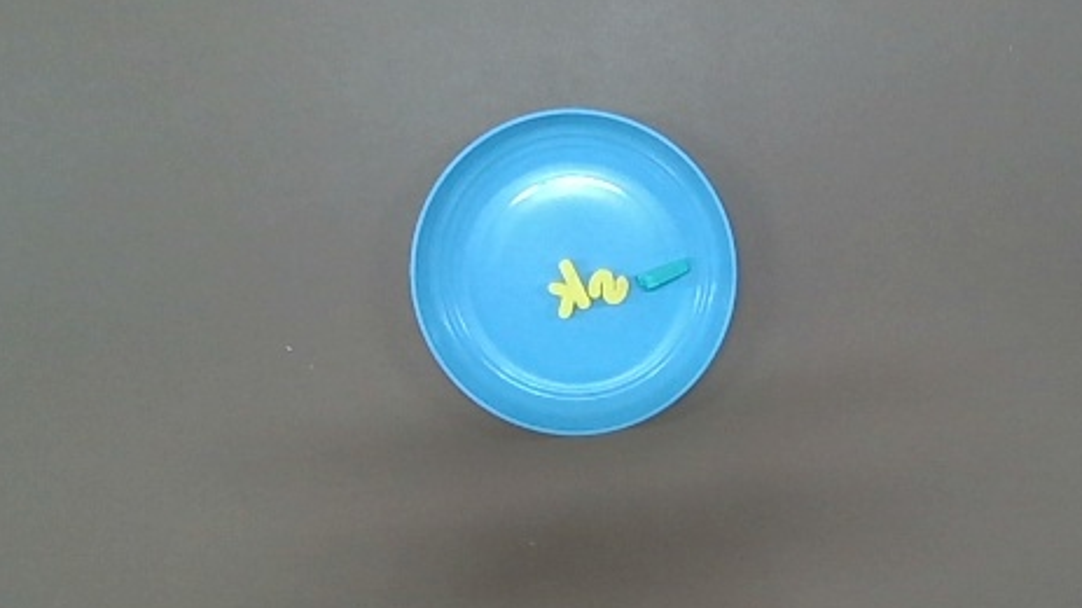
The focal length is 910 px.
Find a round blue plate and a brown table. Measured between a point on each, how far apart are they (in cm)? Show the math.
Round blue plate: at (480, 342), depth ≈ 56.9 cm
Brown table: at (146, 80), depth ≈ 54.4 cm
Gap across the image ≈ 25.4 cm
Depth gap = 56.9 − 54.4 = 2.5 cm
Straight-line distance = √(gap across the image² + depth gap²) = √(25.4² + 2.5²) = 25.5 cm
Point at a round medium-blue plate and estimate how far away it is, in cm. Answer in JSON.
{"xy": [576, 272], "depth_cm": 56.5}
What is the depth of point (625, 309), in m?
0.570
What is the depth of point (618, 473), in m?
0.597
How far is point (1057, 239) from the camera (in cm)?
57.5
